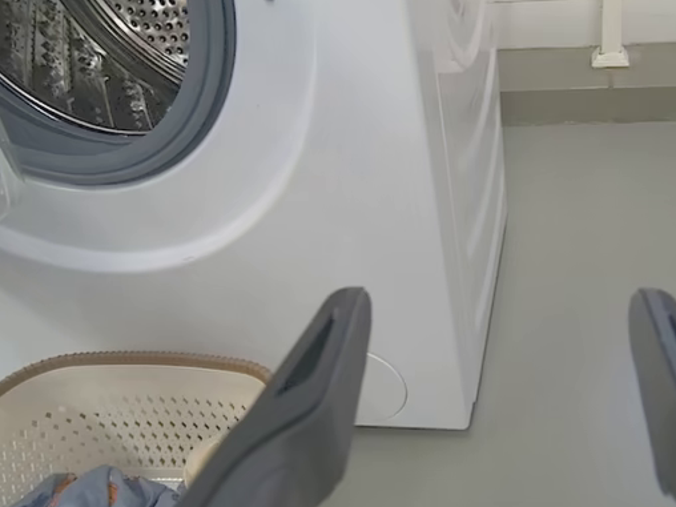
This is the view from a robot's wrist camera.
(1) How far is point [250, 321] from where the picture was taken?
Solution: 59.6 centimeters
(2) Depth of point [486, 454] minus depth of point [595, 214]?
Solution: -27.9 centimeters
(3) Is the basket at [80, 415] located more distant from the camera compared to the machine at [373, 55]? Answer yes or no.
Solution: yes
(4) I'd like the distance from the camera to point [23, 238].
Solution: 62.6 centimeters
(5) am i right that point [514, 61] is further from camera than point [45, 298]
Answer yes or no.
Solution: yes
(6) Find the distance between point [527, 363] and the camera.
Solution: 69.0 centimeters
